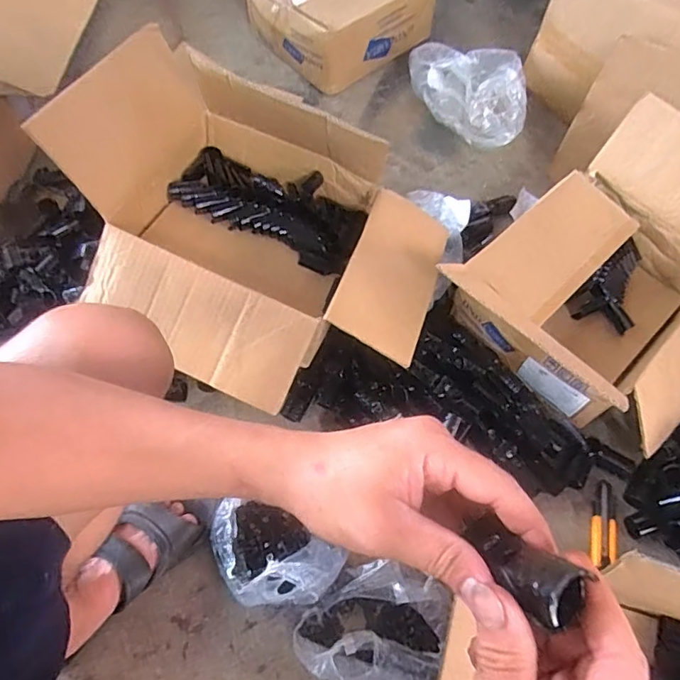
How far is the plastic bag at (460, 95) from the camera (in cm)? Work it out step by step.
Opposite edges: (411, 85), (526, 85)
Actual size ≈ 22.2 cm
Size in the image = 526 - 411 = 115 px
Focal length ≈ 520 px
Depth = focal length × actual size / size in the image = 520 × 22.2 / 115 = 100.4 cm
